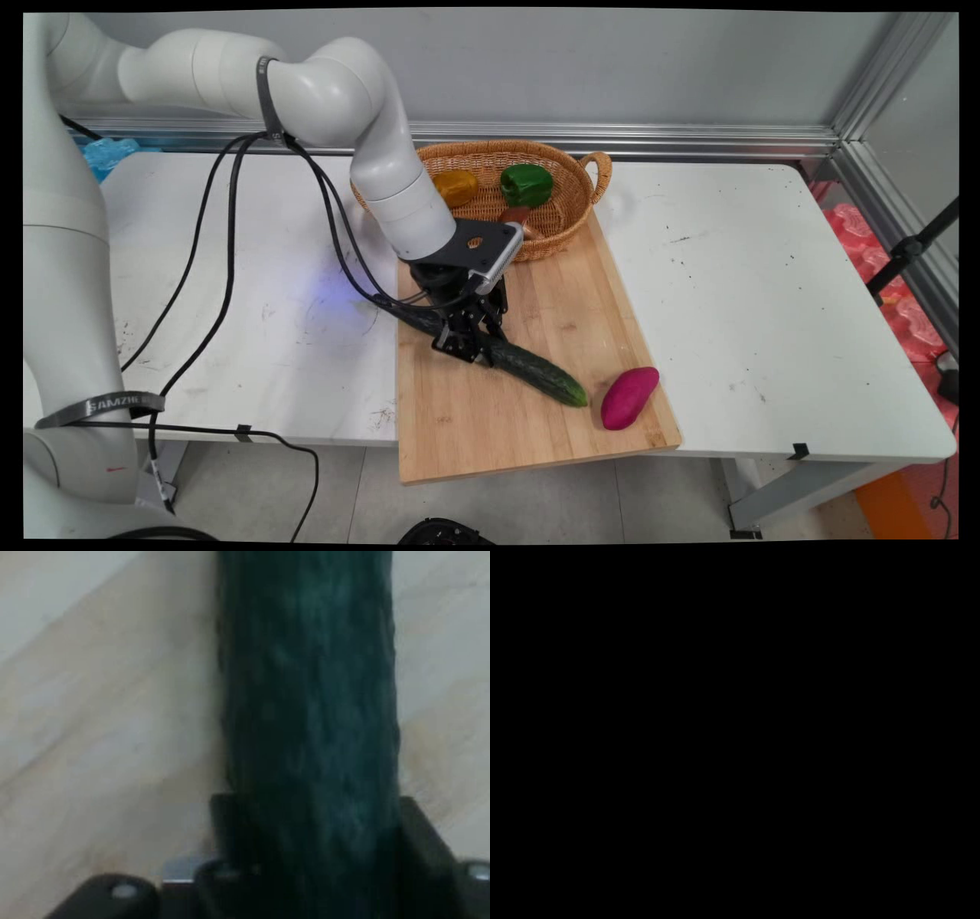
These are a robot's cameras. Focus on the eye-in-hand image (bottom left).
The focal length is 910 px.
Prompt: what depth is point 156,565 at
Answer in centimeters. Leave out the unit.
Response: 19.7

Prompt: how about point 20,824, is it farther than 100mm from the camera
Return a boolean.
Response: true

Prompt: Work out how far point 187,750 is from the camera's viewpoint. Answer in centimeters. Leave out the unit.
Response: 19.9

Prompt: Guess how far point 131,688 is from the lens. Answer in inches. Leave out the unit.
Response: 7.8

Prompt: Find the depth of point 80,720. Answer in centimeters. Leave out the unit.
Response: 19.6

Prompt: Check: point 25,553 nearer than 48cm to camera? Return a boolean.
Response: true

